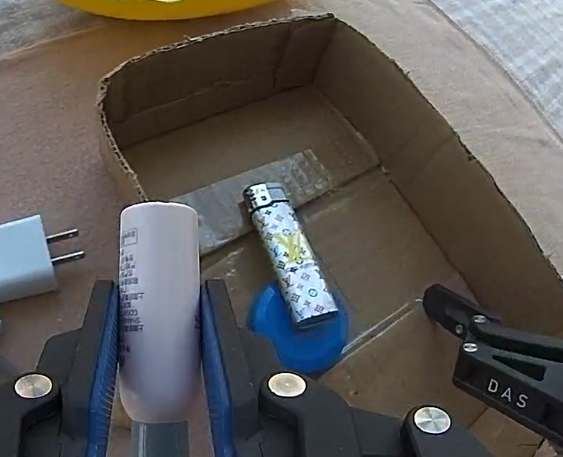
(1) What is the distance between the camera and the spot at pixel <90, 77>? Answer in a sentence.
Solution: Relative to the camera, the spot at pixel <90, 77> sits at a depth of 28.0cm.
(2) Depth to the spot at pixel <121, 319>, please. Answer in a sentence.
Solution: The estimated depth of the spot at pixel <121, 319> from the camera is 10.8cm.
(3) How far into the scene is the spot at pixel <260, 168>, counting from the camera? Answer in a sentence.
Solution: The spot at pixel <260, 168> sits 27.3cm from the camera.
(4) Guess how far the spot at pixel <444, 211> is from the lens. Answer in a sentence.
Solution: The spot at pixel <444, 211> sits 27.8cm from the camera.
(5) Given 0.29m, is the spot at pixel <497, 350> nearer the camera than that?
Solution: yes
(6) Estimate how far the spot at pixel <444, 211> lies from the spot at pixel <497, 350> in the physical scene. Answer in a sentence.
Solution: The spot at pixel <444, 211> lies at a distance from the spot at pixel <497, 350> of about 10.7cm.
